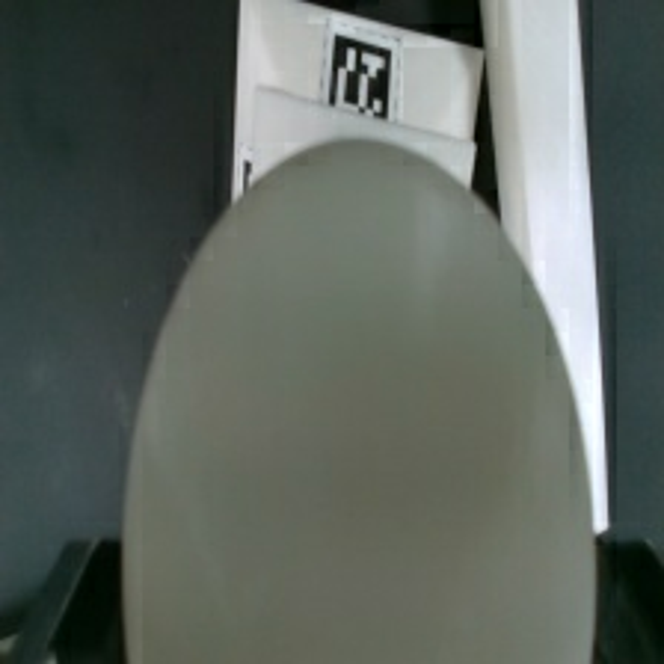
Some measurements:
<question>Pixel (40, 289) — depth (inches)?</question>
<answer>Looks like 7.4 in.</answer>
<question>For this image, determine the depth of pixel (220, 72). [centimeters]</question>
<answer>About 17.5 cm from the camera.</answer>
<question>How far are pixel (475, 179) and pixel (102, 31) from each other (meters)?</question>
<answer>It's about 0.142 m.</answer>
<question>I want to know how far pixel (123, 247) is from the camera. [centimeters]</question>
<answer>18.6 cm from the camera.</answer>
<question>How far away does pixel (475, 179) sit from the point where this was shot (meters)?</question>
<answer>Maybe 0.180 m.</answer>
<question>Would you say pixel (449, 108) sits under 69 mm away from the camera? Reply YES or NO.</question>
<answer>NO</answer>
